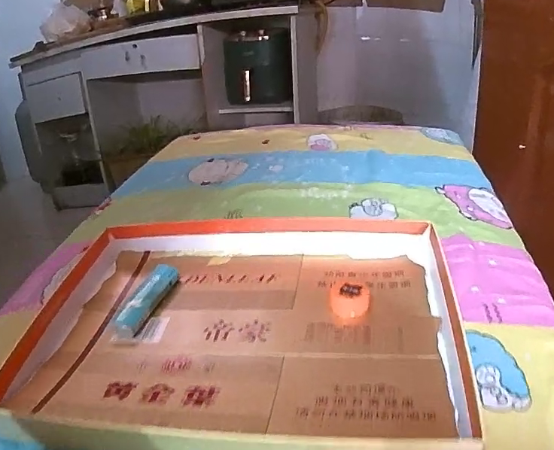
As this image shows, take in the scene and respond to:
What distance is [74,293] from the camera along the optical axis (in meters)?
0.362

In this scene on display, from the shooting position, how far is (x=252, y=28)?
1.651 meters

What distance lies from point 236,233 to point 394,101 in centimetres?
173.8

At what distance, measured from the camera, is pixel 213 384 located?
0.269 metres

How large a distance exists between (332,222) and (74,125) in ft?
5.877

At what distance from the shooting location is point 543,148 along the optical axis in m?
0.627

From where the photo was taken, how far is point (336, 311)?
32.5cm

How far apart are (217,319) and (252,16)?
1.347m

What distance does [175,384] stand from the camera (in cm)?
27.1

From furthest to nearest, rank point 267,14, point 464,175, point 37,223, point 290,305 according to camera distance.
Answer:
point 37,223 → point 267,14 → point 464,175 → point 290,305

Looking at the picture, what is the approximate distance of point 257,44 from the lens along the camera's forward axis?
1.619m

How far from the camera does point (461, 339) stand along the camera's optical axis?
256 millimetres

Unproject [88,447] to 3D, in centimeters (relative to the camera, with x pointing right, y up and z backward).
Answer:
(-11.2, -12.0, -22.7)

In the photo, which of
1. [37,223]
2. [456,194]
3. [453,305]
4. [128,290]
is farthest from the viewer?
[37,223]

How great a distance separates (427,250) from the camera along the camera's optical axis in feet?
1.236

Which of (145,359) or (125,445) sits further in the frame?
(145,359)

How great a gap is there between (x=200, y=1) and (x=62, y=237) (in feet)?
3.506

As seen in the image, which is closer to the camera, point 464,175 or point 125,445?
point 125,445

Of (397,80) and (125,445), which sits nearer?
(125,445)

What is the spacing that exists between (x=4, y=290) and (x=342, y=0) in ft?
5.696

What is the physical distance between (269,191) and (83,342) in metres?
0.284

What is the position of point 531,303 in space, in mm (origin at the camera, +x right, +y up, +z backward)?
(201, -53, -323)

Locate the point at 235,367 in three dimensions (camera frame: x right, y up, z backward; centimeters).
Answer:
(-2.7, -9.0, -28.4)
